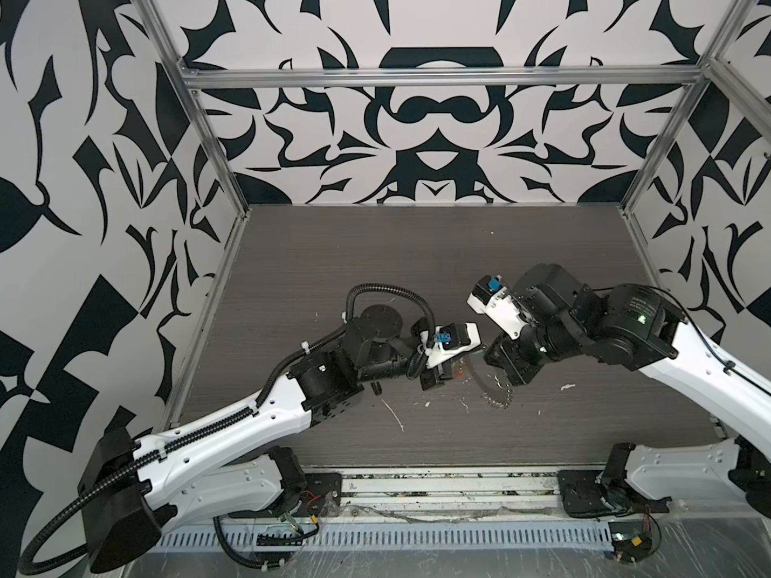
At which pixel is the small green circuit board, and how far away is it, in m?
(625, 537), 0.729 m
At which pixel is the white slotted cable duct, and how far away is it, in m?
(508, 534), 0.721 m
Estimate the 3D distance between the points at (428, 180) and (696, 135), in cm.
68.3
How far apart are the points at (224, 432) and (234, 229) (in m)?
0.900
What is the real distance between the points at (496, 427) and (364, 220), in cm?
68.6
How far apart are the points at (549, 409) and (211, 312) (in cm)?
84.8
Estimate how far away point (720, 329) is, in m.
0.908
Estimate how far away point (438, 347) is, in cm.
54.8
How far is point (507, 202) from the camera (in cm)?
127.5
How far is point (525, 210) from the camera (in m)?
1.236
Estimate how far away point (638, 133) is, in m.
1.091
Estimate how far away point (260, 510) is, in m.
0.622
